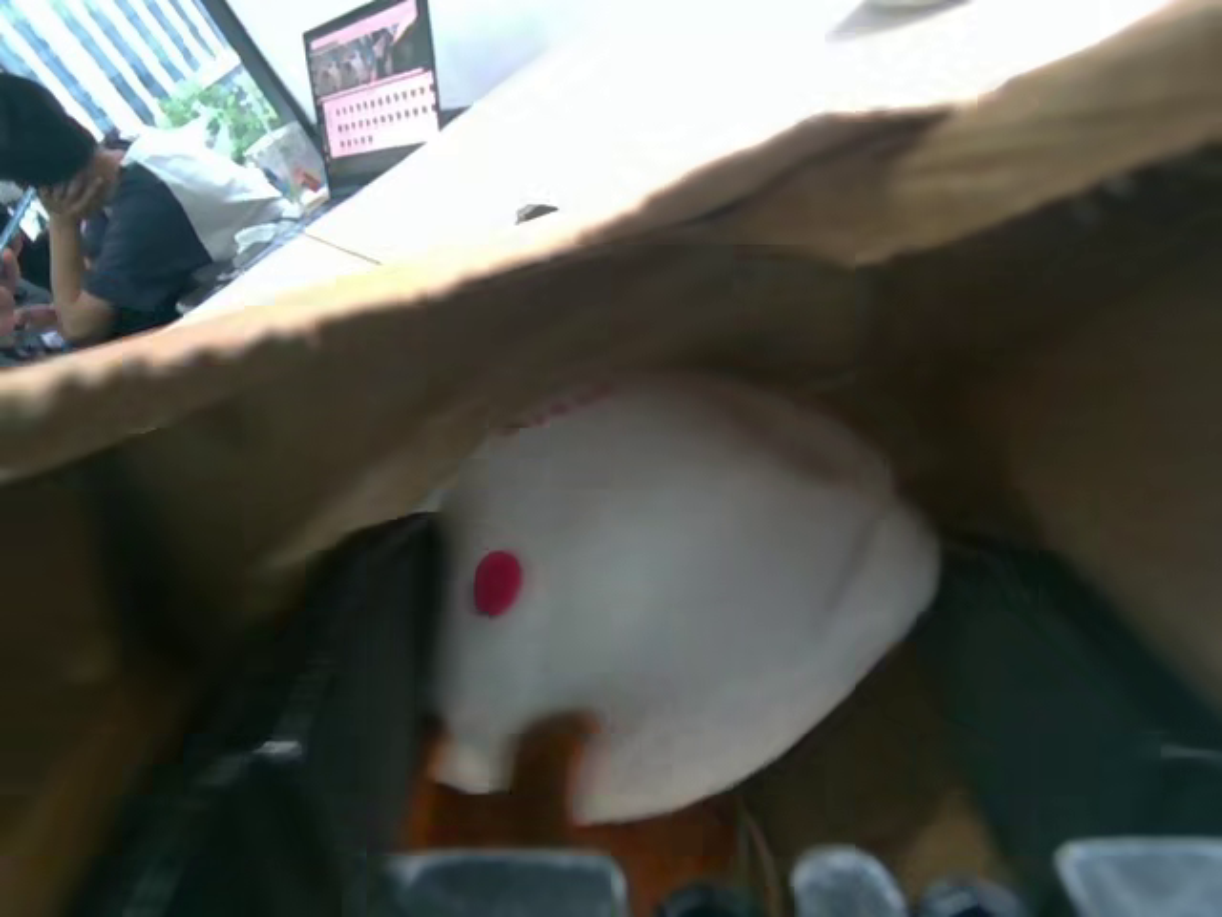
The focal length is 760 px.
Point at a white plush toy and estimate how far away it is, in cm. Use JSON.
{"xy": [684, 558], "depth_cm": 8.3}
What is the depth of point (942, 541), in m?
0.09
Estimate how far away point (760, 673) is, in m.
0.08
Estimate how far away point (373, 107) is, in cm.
99.0
